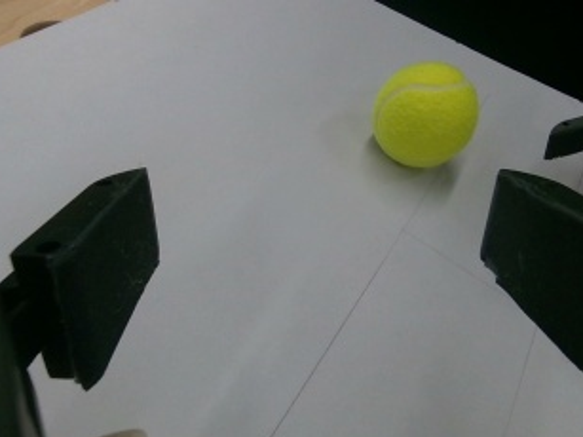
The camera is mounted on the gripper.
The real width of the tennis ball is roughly 6.2cm.
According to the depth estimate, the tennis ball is 24.3cm from the camera.
